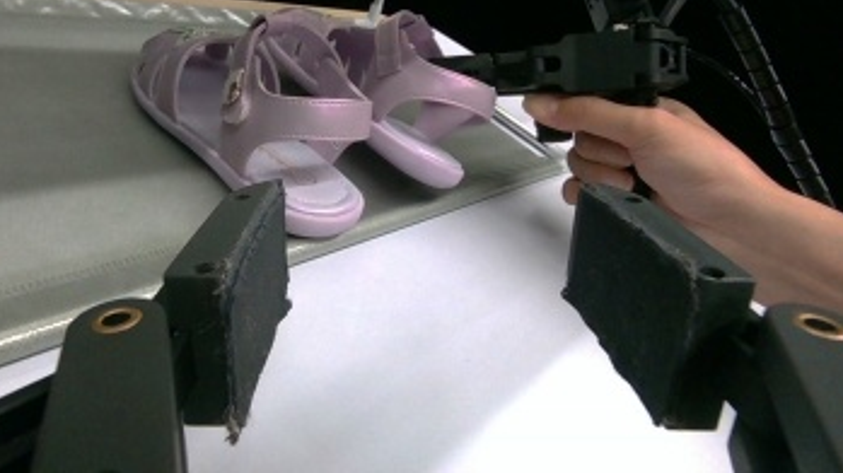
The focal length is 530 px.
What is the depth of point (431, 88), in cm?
26.8
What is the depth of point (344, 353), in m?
0.201
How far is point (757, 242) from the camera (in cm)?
25.3
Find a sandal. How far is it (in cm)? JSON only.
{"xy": [269, 133], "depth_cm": 21.6}
